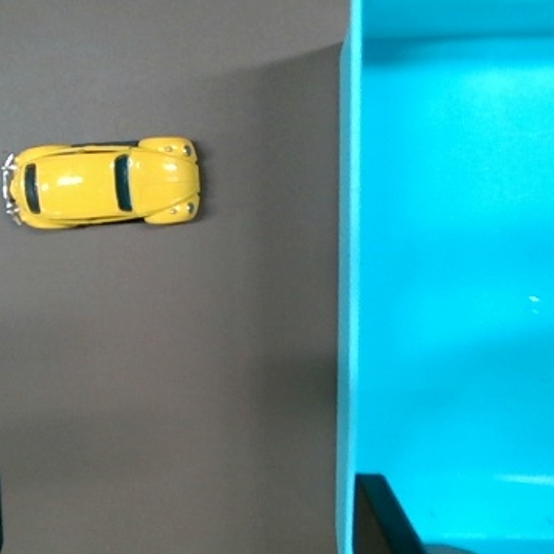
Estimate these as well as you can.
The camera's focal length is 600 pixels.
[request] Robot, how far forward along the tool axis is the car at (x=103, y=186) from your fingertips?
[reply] Looks like 16.6 centimetres.
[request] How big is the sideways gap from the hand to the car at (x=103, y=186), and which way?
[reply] Probably 5.1 centimetres left.
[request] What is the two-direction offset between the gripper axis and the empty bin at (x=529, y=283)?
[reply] Go 19.0 centimetres right and 3.0 centimetres up.
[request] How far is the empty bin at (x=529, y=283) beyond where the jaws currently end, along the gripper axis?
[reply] 18.4 centimetres.
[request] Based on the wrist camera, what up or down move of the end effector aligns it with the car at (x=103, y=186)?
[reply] Looks like 8.4 centimetres up.
